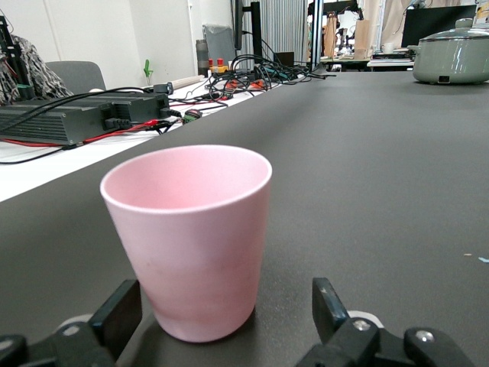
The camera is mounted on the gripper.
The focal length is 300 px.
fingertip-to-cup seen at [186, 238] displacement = 0.4 in left, 1.9 in up, 2.1 in back
